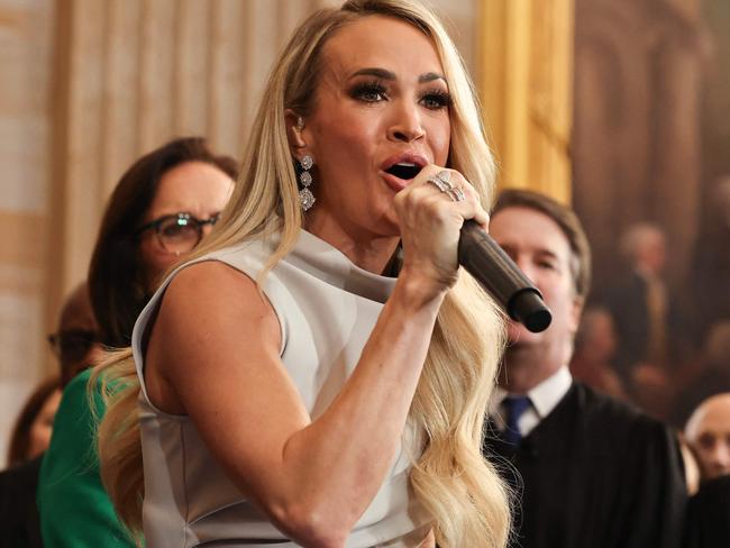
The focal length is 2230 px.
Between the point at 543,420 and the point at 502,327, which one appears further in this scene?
the point at 543,420

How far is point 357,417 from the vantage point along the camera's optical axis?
3210 mm

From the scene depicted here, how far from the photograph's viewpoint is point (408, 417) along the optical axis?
3.92m

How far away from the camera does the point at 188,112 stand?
10.1 m

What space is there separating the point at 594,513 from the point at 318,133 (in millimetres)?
2541

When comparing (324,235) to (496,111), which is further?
(496,111)

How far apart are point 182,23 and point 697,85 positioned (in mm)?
2504

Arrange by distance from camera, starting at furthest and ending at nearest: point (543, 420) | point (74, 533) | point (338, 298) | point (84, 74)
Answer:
point (84, 74), point (543, 420), point (74, 533), point (338, 298)

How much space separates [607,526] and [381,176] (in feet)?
8.63

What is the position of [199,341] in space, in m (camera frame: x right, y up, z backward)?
(-0.25, -0.10, -3.40)

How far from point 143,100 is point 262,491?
6.91 m

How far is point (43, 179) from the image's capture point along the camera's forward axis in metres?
9.91

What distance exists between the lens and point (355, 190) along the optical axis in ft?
12.4

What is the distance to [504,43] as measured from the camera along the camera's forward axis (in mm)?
10889

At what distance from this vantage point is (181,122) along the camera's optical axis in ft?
33.1

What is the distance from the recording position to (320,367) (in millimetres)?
3670

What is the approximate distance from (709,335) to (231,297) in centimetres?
706

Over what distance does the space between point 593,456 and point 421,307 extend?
3093mm

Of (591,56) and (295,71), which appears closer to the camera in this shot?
(295,71)

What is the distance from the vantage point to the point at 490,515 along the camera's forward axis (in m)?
3.94

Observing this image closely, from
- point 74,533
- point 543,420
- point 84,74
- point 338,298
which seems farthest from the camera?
point 84,74

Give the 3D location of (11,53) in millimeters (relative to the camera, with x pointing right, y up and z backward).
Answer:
(-1570, 981, -9906)

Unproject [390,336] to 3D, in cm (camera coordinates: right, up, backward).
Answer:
(4, -9, -333)
